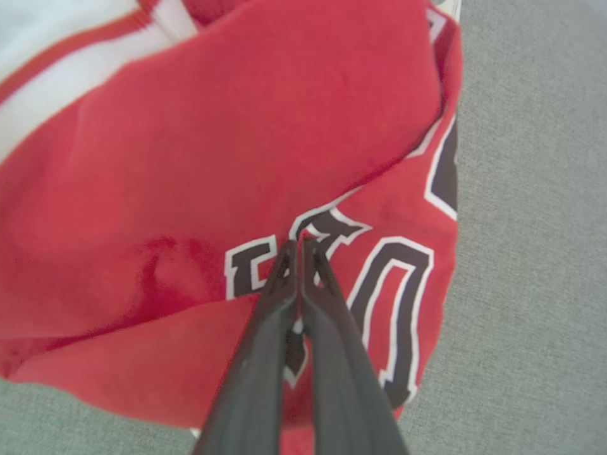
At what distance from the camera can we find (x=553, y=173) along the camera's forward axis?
0.206m

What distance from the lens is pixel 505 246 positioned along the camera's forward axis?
0.617 feet

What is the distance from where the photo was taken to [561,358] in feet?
0.618

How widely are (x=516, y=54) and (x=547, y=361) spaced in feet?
0.695

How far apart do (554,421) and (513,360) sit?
0.176 feet

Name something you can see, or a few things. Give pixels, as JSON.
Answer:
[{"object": "red garment", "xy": [176, 158]}]

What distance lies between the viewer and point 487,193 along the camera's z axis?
7.52 inches

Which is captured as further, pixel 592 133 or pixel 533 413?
pixel 592 133

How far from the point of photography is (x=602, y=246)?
20.7 centimetres

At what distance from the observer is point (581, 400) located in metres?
0.190

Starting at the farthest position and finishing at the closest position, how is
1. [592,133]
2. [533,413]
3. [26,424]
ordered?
[592,133] → [533,413] → [26,424]

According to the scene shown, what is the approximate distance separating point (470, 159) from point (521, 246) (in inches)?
2.48

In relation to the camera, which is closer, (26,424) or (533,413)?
(26,424)

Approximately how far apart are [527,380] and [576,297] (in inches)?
2.54

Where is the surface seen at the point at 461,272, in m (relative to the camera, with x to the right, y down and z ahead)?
(0.092, 0.026, 0.178)

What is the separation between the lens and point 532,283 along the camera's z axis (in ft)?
0.621

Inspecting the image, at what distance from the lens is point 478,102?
202 millimetres

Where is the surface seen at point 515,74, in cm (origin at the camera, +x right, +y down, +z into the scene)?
(14.9, -10.8, 21.7)
